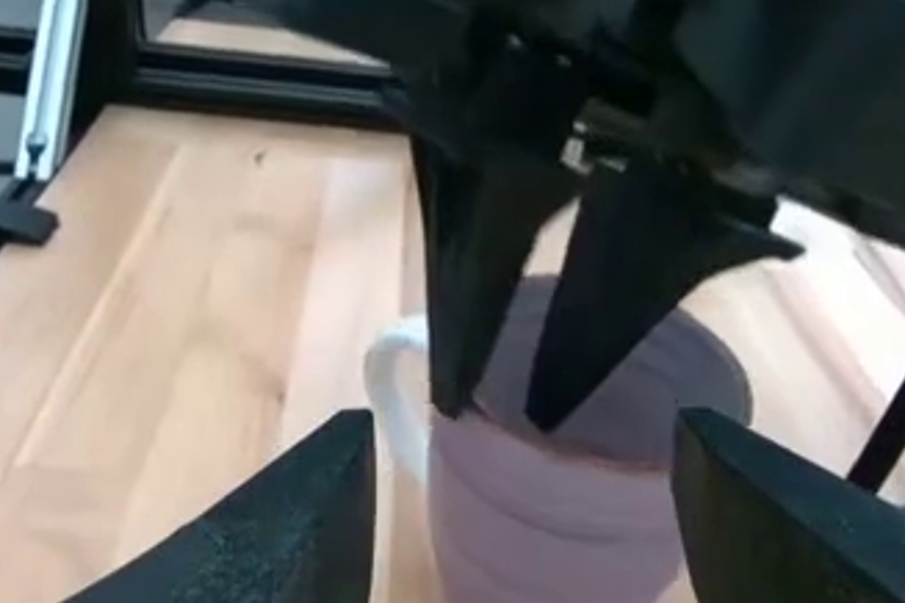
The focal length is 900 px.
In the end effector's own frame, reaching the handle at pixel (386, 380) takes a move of 3 cm left, 8 cm down and 17 cm forward.
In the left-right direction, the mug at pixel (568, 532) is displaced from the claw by 2 cm right.
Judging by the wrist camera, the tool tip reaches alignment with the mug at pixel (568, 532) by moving down.
